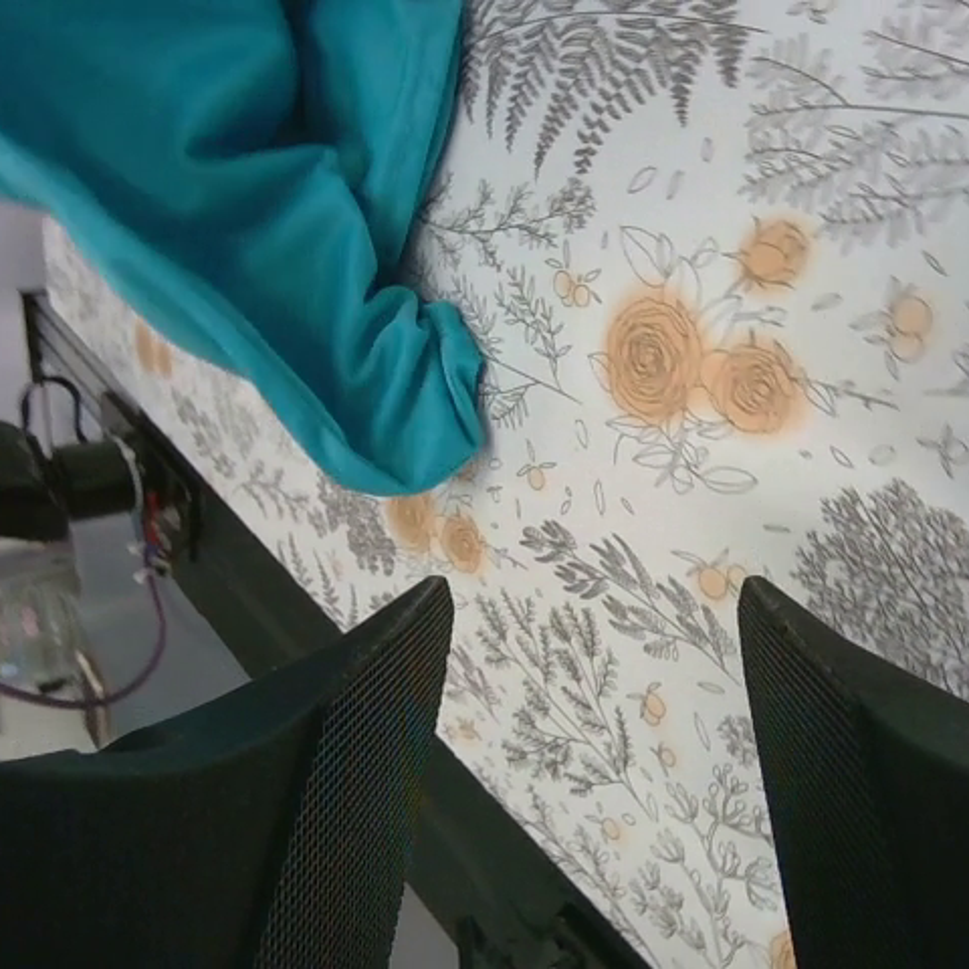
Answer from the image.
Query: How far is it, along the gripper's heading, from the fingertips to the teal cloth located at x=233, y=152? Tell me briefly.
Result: About 0.231 m, forward only.
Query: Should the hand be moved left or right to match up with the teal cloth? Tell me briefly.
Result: Left, that's it.
